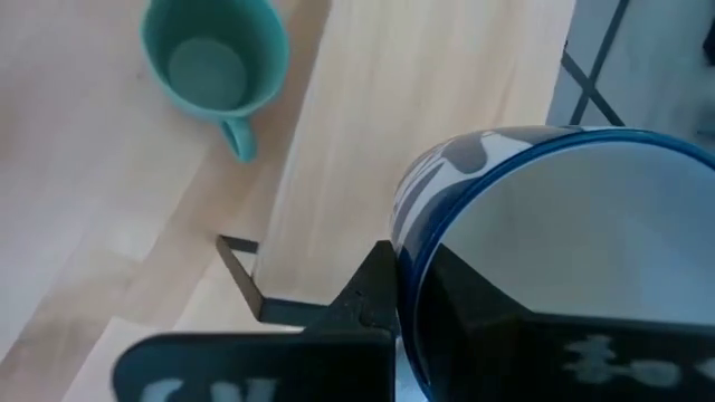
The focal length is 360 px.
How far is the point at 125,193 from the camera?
0.939 feet

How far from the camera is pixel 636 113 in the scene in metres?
2.04

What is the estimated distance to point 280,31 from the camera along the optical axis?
0.771 ft

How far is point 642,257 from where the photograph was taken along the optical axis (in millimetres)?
116

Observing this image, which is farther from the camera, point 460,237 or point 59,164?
point 59,164

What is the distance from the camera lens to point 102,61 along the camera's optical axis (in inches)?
10.74

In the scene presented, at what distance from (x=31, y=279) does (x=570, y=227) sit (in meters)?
0.34

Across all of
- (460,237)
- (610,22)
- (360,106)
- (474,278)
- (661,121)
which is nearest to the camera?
(474,278)

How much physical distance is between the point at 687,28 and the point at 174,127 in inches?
120.22

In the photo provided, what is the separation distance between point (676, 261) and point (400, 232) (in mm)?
89

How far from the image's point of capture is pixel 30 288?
26.4 cm

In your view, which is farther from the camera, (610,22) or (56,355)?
(610,22)

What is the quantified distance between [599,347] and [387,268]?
0.05m

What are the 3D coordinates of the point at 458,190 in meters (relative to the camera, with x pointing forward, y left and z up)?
(0.083, -0.024, 0.002)

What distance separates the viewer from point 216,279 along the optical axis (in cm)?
32.3

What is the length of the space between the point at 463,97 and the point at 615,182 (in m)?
0.16

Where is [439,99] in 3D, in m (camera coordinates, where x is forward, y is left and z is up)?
(0.242, -0.056, 0.067)

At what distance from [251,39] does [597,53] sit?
2133 mm

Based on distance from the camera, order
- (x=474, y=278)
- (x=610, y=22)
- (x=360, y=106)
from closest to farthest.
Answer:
(x=474, y=278) → (x=360, y=106) → (x=610, y=22)

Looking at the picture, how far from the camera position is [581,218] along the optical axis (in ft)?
0.39

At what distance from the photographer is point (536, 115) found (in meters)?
0.28

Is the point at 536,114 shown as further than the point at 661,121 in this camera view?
No

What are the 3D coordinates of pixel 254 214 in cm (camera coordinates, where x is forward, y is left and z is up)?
(33.4, 9.4, -1.3)
